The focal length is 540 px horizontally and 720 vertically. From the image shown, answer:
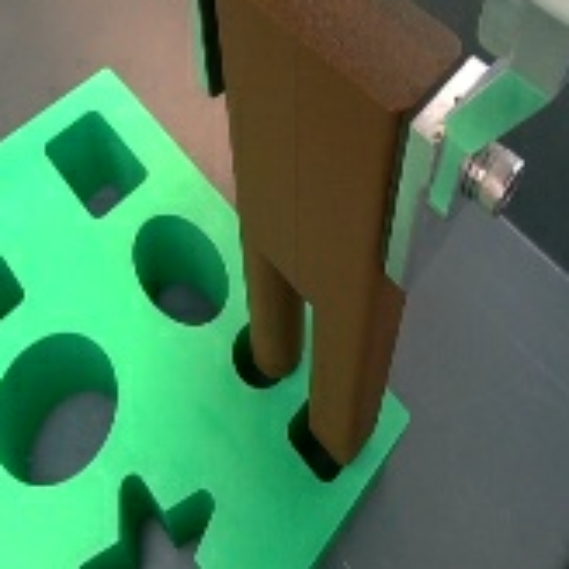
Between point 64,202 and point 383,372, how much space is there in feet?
0.593

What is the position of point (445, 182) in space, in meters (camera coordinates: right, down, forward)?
(0.032, -0.015, 0.107)

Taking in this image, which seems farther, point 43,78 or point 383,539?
point 43,78

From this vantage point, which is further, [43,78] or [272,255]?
[43,78]

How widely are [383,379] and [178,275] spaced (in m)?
0.158

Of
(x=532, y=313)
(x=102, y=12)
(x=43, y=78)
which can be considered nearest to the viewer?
(x=532, y=313)

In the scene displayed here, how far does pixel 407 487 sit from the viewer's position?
11.11 inches

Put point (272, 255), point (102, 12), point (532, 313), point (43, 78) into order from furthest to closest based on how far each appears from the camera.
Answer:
point (102, 12) → point (43, 78) → point (532, 313) → point (272, 255)

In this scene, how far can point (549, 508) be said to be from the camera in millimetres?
283

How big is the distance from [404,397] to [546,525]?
0.085 m

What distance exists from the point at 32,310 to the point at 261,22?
0.589 ft

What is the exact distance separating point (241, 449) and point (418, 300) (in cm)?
14.4

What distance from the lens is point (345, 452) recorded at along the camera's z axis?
215mm

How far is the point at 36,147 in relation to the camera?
290 millimetres

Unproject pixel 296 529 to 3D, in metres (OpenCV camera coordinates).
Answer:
(0.005, 0.074, 0.221)

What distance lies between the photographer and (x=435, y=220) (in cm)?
12.2

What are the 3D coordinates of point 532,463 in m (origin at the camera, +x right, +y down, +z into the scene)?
(0.133, 0.072, 0.291)

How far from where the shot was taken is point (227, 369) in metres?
0.247

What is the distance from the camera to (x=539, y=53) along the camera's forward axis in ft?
0.286

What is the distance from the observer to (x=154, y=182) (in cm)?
28.6

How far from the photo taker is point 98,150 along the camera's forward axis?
32.4 centimetres

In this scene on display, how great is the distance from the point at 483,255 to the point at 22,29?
353mm

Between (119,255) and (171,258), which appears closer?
(119,255)
